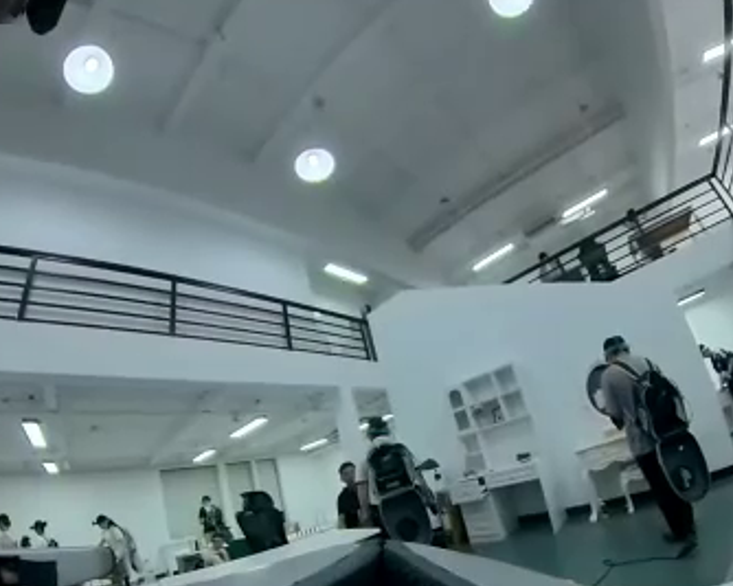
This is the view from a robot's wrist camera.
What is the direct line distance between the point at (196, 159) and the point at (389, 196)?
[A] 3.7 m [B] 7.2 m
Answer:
A
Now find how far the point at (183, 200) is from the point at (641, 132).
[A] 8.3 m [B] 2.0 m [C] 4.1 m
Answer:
A
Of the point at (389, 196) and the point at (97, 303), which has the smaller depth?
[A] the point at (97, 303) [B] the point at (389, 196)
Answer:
A
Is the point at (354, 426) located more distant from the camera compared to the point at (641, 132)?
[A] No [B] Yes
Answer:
A
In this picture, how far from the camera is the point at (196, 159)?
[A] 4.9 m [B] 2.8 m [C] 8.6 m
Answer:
A
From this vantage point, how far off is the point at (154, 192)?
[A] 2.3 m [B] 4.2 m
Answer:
B
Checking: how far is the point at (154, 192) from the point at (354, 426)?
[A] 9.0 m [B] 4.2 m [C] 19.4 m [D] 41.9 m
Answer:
B
